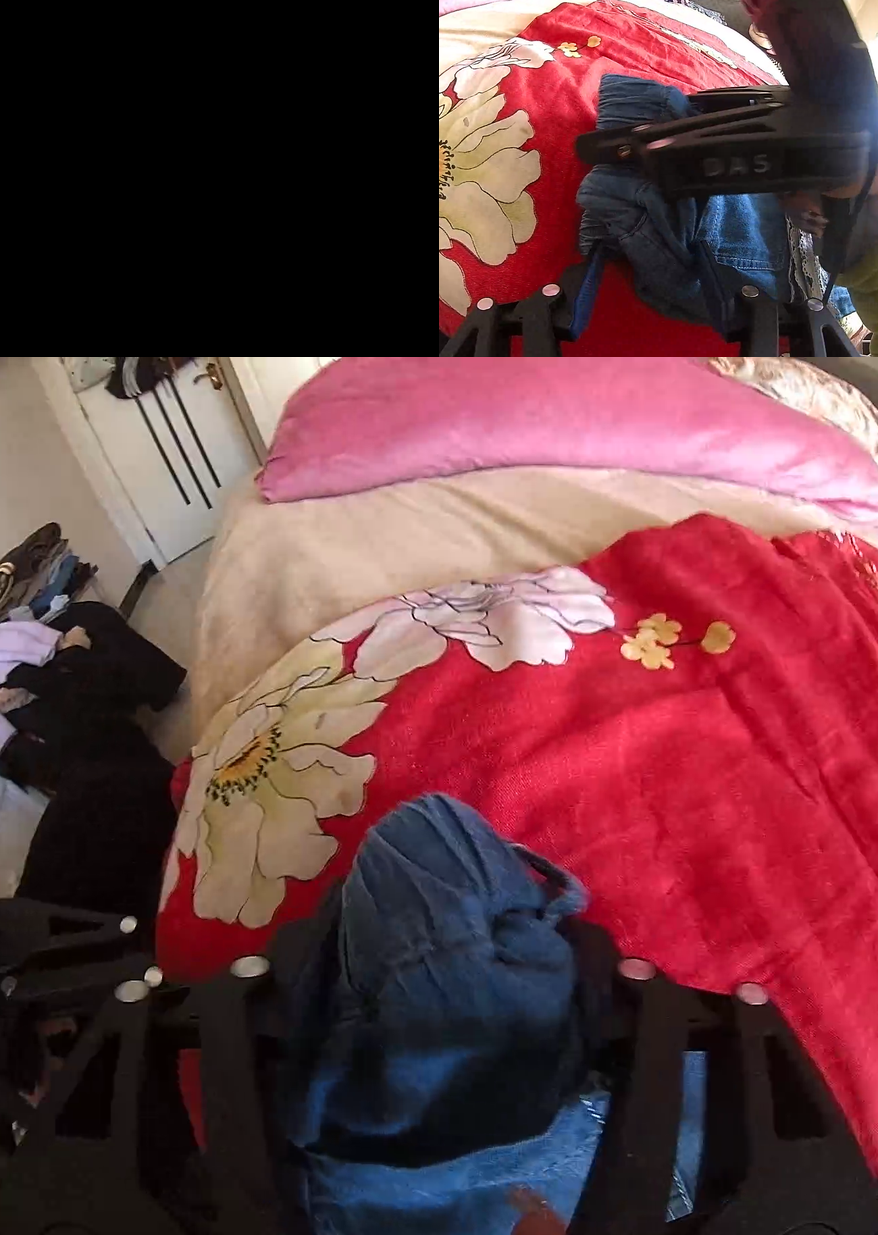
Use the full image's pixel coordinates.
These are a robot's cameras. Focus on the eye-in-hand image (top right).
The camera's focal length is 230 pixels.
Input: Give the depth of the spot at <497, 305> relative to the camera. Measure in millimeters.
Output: 58 millimeters
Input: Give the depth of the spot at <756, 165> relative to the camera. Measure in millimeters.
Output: 67 millimeters
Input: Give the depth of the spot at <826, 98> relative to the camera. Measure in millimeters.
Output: 68 millimeters
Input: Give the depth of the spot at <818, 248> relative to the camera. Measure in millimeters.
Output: 122 millimeters
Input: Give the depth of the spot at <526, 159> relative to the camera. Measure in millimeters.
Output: 119 millimeters
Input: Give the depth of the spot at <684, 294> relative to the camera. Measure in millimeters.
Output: 106 millimeters
